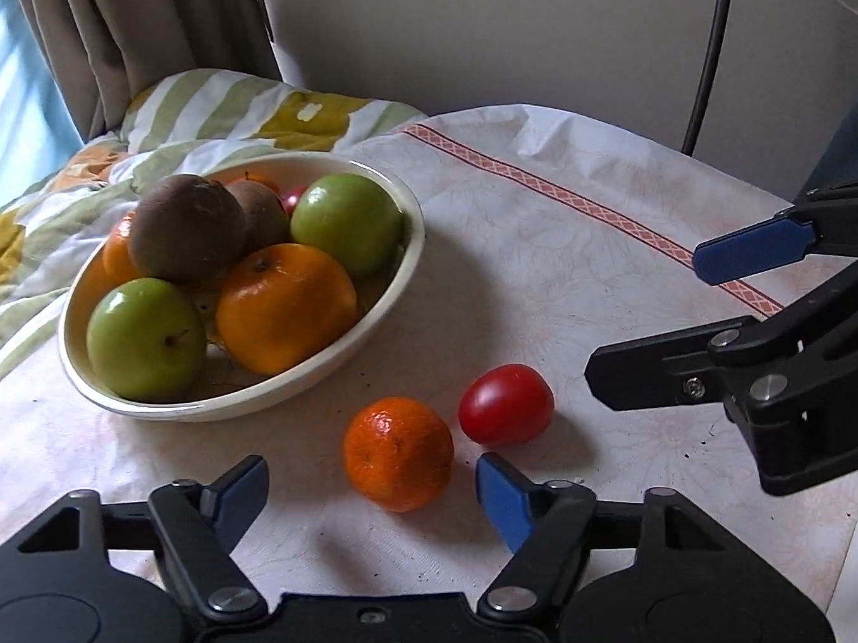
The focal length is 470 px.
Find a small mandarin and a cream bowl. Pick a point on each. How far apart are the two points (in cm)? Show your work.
Small mandarin: pixel (398, 453), depth ≈ 14.6 cm
Cream bowl: pixel (338, 353), depth ≈ 16.9 cm
Offset in the image plane ≈ 3.7 cm
Depth offset = 16.9 - 14.6 = 2.3 cm
Distance = √(offset in the image plane² + depth offset²) = √(3.7² + 2.3²) = 4.4 cm
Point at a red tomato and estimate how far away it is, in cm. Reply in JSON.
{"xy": [505, 403], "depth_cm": 16.0}
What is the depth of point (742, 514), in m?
0.135
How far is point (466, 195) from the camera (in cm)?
28.2
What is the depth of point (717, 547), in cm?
6.6
